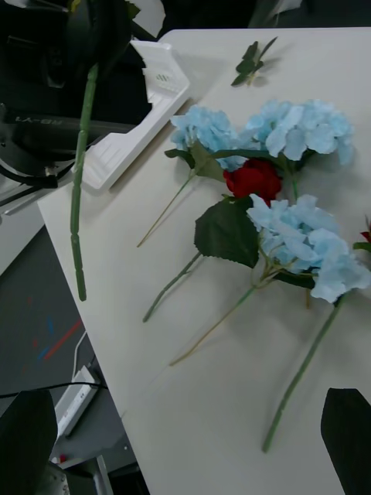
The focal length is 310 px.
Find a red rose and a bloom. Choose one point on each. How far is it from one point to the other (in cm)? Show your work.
Red rose: at (263, 179), depth ≈ 41.9 cm
Bloom: at (289, 129), depth ≈ 36.1 cm
Gap across the image ≈ 5.0 cm
Depth gap = 41.9 − 36.1 = 5.8 cm
Total distance = √(gap across the image² + depth gap²) = √(5.0² + 5.8²) = 7.7 cm
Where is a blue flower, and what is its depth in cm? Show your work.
Position in the image: (301, 236)
Edge pixels: (275, 201), (339, 295)
Apparent span = √((339 − 275)² + (295 − 201)²) = 114 px
Physical span ≈ 11.5 cm
Depth = focal length × physical span / apparent span = 310 × 11.5 / 114 = 31.3 cm
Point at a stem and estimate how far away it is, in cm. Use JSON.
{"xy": [267, 444], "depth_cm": 31.8}
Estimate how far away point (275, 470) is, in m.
0.305
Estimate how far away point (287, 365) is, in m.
0.342
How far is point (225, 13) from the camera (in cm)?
123.0
